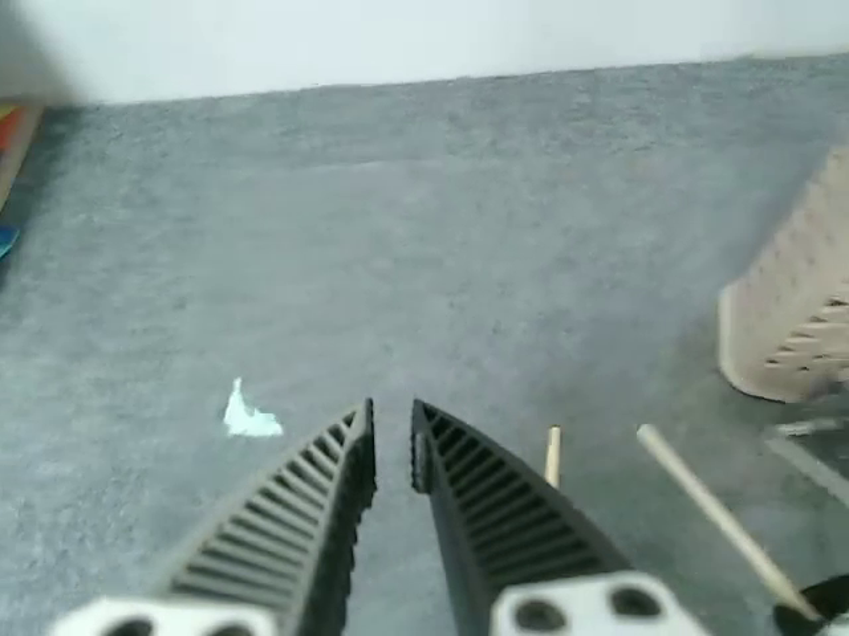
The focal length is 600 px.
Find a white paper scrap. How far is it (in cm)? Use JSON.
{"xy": [248, 419], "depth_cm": 35.1}
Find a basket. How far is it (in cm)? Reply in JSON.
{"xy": [796, 318], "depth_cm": 27.4}
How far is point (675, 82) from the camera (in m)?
0.46
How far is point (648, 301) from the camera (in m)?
0.37
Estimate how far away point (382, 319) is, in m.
0.38
